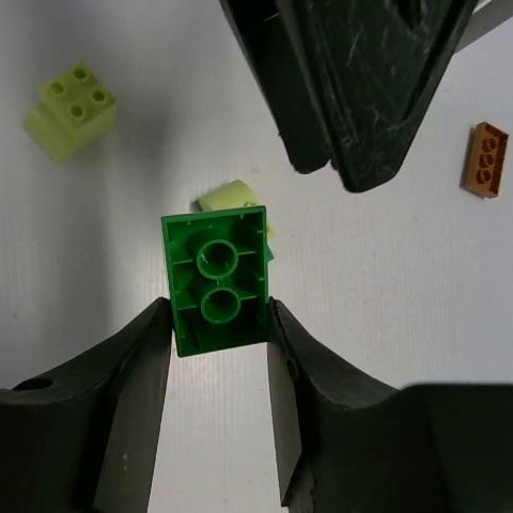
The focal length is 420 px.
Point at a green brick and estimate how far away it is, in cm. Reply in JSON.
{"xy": [74, 114], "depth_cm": 24.4}
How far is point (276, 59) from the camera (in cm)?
15.2
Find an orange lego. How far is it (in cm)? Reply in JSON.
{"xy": [490, 141], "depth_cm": 39.0}
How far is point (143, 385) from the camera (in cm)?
9.9
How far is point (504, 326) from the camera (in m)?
0.389
